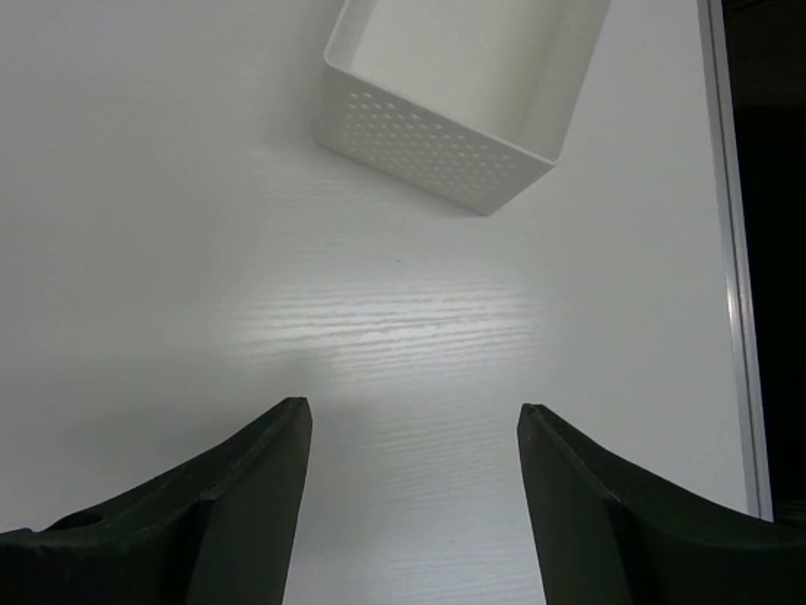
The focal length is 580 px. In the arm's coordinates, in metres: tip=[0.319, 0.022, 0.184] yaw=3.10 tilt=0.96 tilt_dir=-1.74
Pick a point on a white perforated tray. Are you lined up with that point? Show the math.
White perforated tray: at (457, 67)
Spot straight below the gripper: (355, 396)
Gap right in the image ~ 0.064 m
Gap up in the image ~ 0.209 m
Image right, in the arm's axes = (cos(yaw), sin(yaw)) = (cos(3.10), sin(3.10)) = (-0.999, 0.042)
Image up, in the arm's axes = (-sin(yaw), cos(yaw)) = (-0.042, -0.999)
Move = gap right * image right + gap up * image up = 0.064 * (-0.999, 0.042) + 0.209 * (-0.042, -0.999) = (-0.073, -0.206) m
Target = tip + move = (0.319, 0.022) + (-0.073, -0.206) = (0.246, -0.184) m
Distance to move = sqrt((-0.073)**2 + (-0.206)**2) = 0.219 m
Lined up (within 0.02 m)? 0.219 >= 0.02, so no
